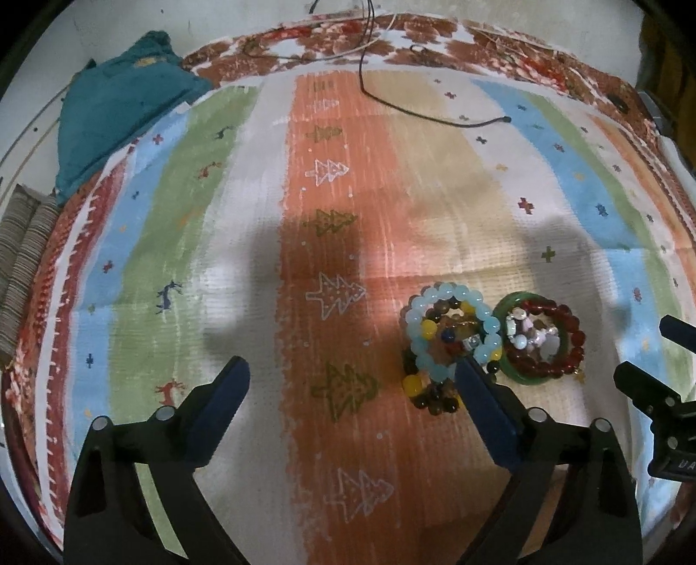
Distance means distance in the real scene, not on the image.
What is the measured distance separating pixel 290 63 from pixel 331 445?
60.5 cm

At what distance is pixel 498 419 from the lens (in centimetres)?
6.9

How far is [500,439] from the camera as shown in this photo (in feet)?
0.216

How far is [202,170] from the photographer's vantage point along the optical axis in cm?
25.2

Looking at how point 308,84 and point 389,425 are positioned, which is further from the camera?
point 308,84

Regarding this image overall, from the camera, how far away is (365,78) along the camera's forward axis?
12.92 inches

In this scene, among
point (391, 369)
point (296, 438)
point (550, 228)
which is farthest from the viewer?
point (550, 228)

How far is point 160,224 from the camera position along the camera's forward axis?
0.736 ft

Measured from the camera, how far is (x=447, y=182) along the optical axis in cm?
22.8

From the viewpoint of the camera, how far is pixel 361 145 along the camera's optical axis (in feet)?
0.830

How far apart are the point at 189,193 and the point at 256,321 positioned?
179 millimetres

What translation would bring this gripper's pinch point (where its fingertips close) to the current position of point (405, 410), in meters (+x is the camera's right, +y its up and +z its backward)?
(0.033, -0.041, -0.020)

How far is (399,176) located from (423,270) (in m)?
0.100

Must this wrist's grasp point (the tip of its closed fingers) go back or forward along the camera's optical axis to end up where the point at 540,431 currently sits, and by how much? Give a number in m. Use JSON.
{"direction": "back", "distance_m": 0.076}

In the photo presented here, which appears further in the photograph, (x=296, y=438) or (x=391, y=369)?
(x=391, y=369)

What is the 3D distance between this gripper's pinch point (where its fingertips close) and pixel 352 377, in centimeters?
3.7

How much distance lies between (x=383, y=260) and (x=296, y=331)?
0.081m

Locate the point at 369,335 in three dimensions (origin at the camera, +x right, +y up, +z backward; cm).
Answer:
(1.1, -3.2, -17.3)

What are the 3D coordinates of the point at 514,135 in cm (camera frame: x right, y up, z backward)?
(21.6, 20.2, -26.7)

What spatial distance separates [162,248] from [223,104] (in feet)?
0.929

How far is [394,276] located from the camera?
19.1cm

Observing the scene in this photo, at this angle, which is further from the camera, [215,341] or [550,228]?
[550,228]

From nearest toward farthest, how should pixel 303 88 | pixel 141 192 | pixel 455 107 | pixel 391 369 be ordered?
pixel 391 369 < pixel 141 192 < pixel 455 107 < pixel 303 88

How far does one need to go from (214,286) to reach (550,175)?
0.371m

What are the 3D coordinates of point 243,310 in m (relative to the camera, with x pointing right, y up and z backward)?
(-0.077, -0.017, -0.179)

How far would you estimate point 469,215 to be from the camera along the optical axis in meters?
0.210

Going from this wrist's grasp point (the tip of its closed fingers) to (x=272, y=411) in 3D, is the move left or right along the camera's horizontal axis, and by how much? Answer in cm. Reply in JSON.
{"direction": "left", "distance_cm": 5.0}
